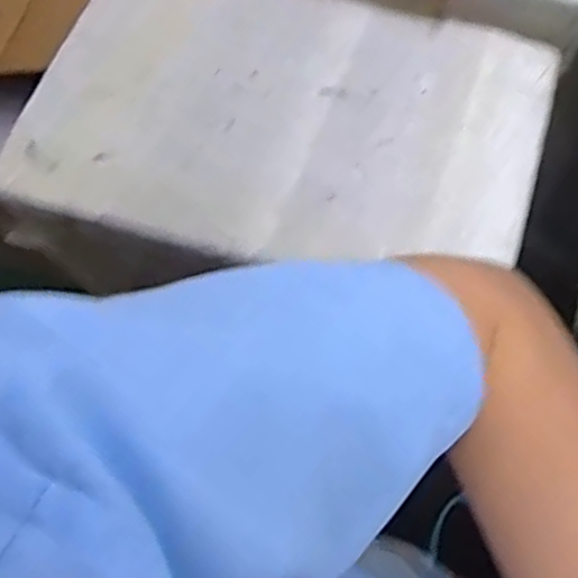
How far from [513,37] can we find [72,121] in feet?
1.379

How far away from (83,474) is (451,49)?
0.629 meters

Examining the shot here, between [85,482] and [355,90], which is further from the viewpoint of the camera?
[355,90]

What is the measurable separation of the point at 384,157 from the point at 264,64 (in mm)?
151

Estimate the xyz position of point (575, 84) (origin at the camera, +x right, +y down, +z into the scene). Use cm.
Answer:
(29.4, -20.9, 75.6)

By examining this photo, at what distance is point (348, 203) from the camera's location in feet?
2.173

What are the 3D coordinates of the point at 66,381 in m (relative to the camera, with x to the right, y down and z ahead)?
(-0.042, 0.016, 0.164)

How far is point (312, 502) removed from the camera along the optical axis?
221 mm

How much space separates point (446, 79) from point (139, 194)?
292 millimetres

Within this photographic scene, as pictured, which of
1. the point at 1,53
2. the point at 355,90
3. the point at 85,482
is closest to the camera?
the point at 85,482

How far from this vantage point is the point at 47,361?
0.164m

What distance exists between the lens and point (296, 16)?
2.382 feet

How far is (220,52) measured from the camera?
0.731m

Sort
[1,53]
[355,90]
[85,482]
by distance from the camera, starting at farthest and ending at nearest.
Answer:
1. [1,53]
2. [355,90]
3. [85,482]

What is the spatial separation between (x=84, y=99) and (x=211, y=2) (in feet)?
0.495

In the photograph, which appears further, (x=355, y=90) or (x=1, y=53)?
(x=1, y=53)

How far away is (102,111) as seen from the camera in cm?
72.5

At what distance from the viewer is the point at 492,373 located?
29.7 cm

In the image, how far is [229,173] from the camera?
0.686 m

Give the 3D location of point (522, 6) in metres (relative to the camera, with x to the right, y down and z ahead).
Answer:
(0.232, -0.281, 0.726)

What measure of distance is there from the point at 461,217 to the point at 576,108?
22.2cm

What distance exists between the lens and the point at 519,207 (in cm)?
64.7
